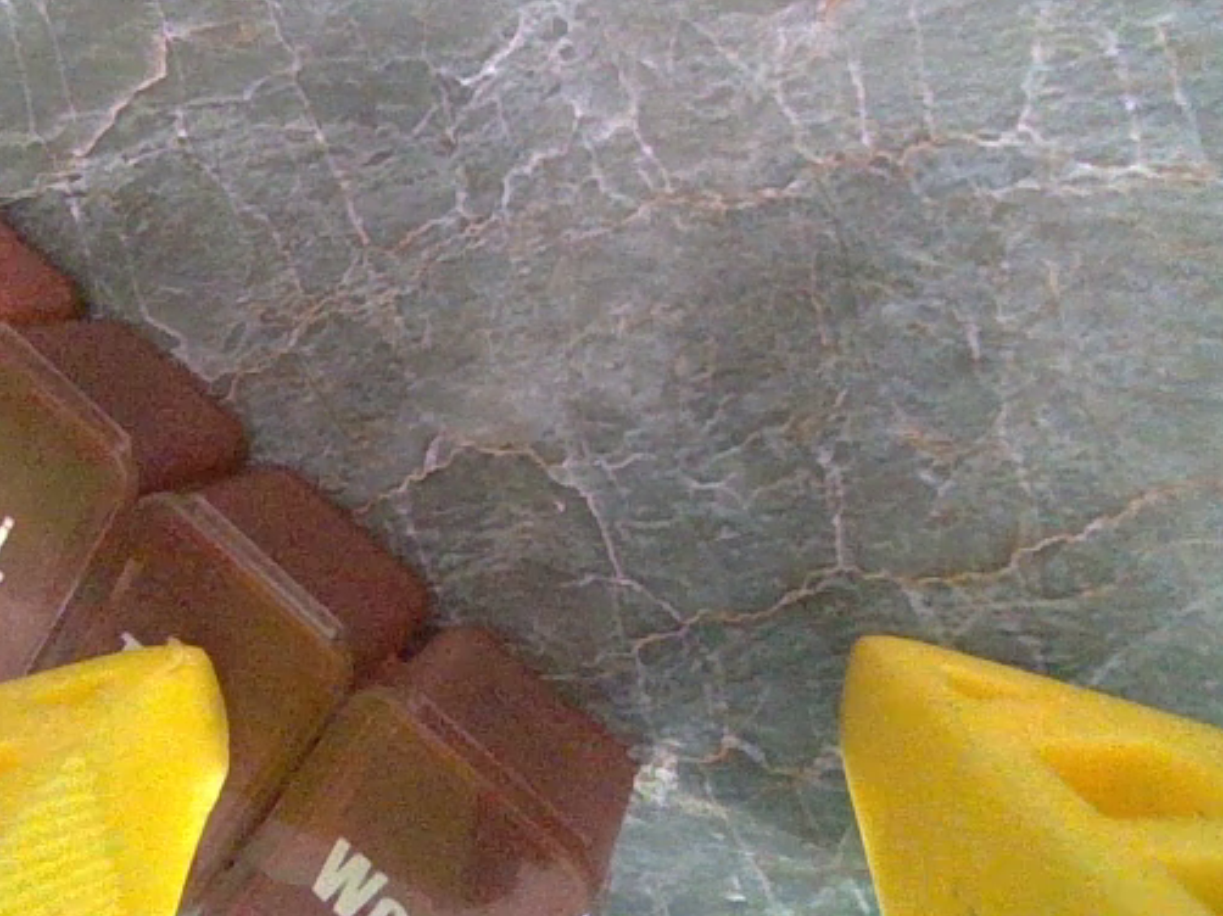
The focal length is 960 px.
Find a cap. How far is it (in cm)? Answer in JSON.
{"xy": [252, 571], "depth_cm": 9.2}
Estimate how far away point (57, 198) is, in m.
0.121
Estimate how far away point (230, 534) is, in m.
0.094
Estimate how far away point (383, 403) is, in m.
0.109
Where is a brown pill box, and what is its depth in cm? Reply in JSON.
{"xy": [35, 429], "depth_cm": 9.7}
